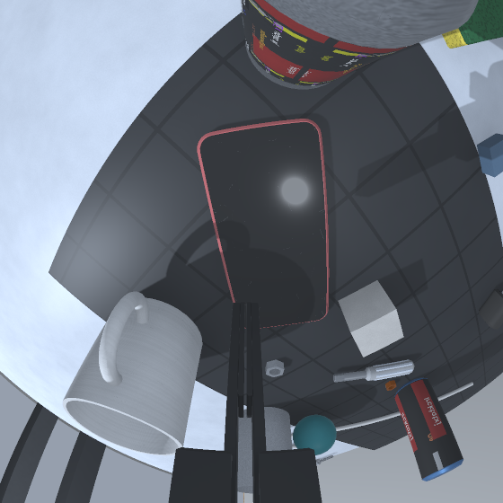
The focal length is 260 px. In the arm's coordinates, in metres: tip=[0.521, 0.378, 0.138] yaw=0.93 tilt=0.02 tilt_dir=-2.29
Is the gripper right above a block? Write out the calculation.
Block: pixel (371, 318)
Going straight down, the gripper lands at: (248, 247)
Error right in the picture ≈ 0.084 m
Error up in the picture ≈ -0.039 m
Picture right, in the arm's axes = (cos(yaw), sin(yaw)) = (cos(0.93), sin(0.93)) = (0.598, 0.802)
Picture up, in the arm's axes = (-sin(yaw), cos(yaw)) = (-0.802, 0.598)
Move = error right × picture right + error up × picture up = 0.084 × (0.598, 0.802) + (-0.039) × (-0.802, 0.598) = (0.082, 0.044) m
New position = tip + move = (0.521, 0.378) + (0.082, 0.044) = (0.603, 0.422) m
Distance to move = √(0.082² + 0.044²) = 0.093 m
Lined up (within 0.02 m)? 0.093 ≥ 0.02, so no
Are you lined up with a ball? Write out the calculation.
Ball: pixel (314, 434)
Going straight down, the gripper lands at: (248, 247)
Error right in the picture ≈ 0.082 m
Error up in the picture ≈ -0.230 m
Picture right, in the arm's axes = (cos(yaw), sin(yaw)) = (cos(0.93), sin(0.93)) = (0.598, 0.802)
Picture up, in the arm's axes = (-sin(yaw), cos(yaw)) = (-0.802, 0.598)
Move = error right × picture right + error up × picture up = 0.082 × (0.598, 0.802) + (-0.230) × (-0.802, 0.598) = (0.233, -0.072) m
New position = tip + move = (0.521, 0.378) + (0.233, -0.072) = (0.754, 0.306) m
Distance to move = √(0.233² + (-0.072)²) = 0.244 m
Lined up (within 0.02 m)? 0.244 ≥ 0.02, so no
